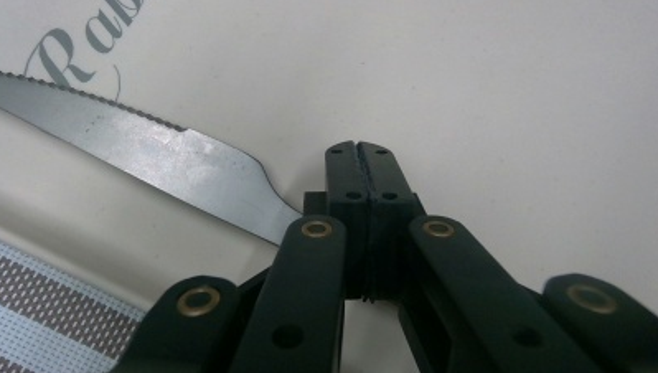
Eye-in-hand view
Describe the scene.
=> A dark gripper with brass-coloured rings on its linkages reaches over a pale, off-white surface. A metal knife with a serrated edge extends from the left towards the jaws. Grey script lettering is at the top left, and a patterned woven material is at the bottom left.
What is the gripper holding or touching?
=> It appears to be holding the knife, though the jaws hide the point of contact.
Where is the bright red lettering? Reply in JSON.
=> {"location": "top left, on the pale surface", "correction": "the lettering is grey, not bright red"}
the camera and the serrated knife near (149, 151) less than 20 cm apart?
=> yes
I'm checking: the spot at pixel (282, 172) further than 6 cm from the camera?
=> yes
